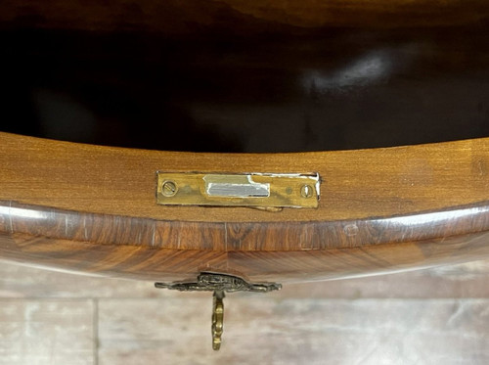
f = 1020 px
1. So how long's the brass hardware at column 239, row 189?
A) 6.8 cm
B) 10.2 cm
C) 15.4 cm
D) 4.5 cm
A
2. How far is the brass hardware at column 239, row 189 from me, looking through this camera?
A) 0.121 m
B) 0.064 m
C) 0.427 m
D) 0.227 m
C
